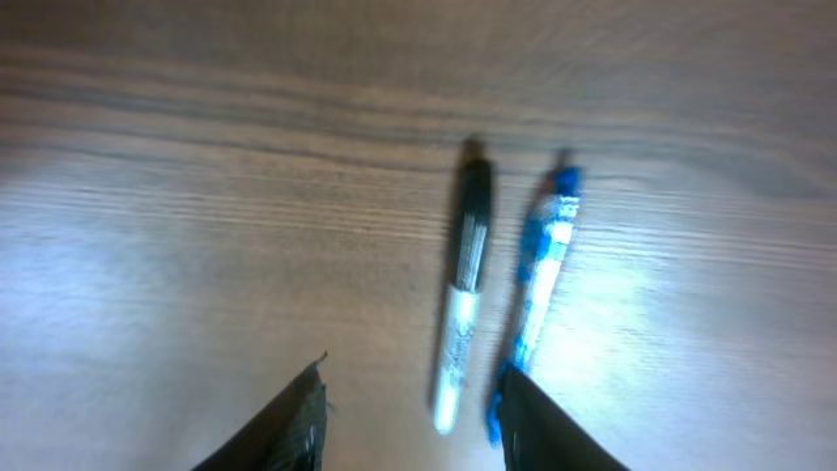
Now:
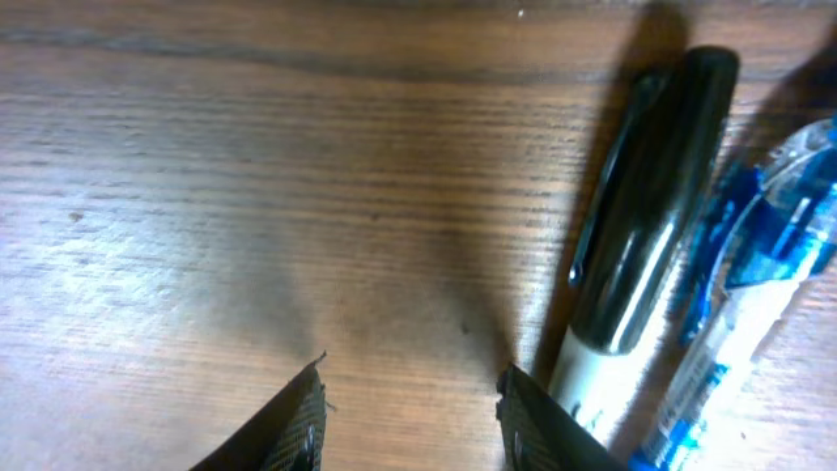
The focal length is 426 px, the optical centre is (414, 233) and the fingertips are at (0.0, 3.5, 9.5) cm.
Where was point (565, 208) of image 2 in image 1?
[442, 226]
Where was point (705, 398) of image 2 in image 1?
[528, 319]
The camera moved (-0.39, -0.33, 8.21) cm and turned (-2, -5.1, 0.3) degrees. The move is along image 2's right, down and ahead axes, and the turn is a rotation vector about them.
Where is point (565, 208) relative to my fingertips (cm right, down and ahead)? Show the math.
Match in image 1: (442, 226)
Lens distortion: small
Corrected for the turn = (442, 226) rotated by (2, 5.1, -0.3) degrees = (480, 211)
Disparity in x = 480 − 565 = -85 px
Pixels from centre = 480 − 414 = 66 px
Depth = (focal length × move right − pixels from centre × move ahead) / disparity = (426 × (-0.39) − 66 × 8.21) / (-85) = (-166.14 − 541.86) / (-85) = -708 / (-85) = 8.3 cm
Right of the camera = (x − centre x) × depth / focal length = (565 − 414) × 8.3 / 426 = 2.9 cm
Down from the camera = (y − centre y) × depth / focal length = (208 − 233) × 8.3 / 426 = -0.5 cm
Offset = (right, down, depth) − fingertips = (2.9, -0.5, 8.3) − (0.0, 3.5, 9.5) = (2.9, -4.0, -1.2) cm
Would the fingertips close on that exact spot? no
